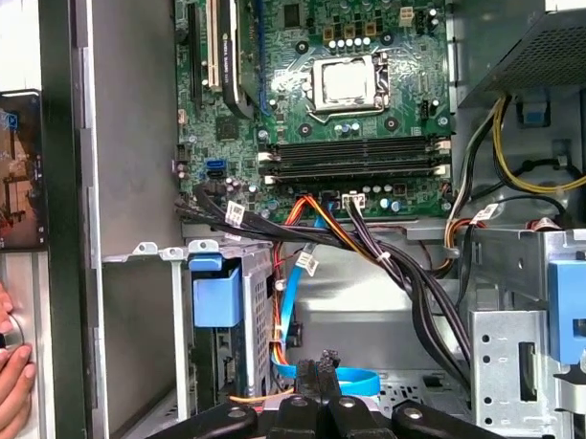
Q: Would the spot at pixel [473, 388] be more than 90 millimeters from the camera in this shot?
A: Yes
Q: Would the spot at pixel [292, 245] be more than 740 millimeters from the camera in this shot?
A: No
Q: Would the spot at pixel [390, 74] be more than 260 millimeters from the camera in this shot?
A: Yes
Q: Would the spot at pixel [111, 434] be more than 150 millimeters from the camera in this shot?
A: Yes
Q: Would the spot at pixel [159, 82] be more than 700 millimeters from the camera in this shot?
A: No
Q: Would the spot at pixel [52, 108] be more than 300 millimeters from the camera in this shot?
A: No
